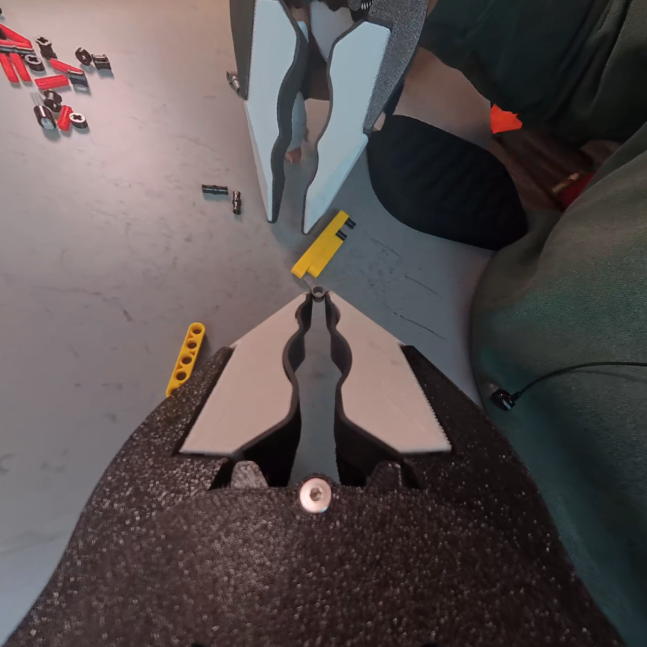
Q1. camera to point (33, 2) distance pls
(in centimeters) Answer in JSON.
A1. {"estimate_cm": 17.5}

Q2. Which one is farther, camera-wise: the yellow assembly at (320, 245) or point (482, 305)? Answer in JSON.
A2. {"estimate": "point (482, 305)"}

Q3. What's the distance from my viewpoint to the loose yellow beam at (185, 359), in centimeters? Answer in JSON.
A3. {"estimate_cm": 14.0}

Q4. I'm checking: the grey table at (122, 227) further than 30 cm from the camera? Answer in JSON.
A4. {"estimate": false}

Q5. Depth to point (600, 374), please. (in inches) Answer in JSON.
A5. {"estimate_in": 5.8}

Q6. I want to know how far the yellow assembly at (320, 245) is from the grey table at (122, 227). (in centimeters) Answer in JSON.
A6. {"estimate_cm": 11.7}

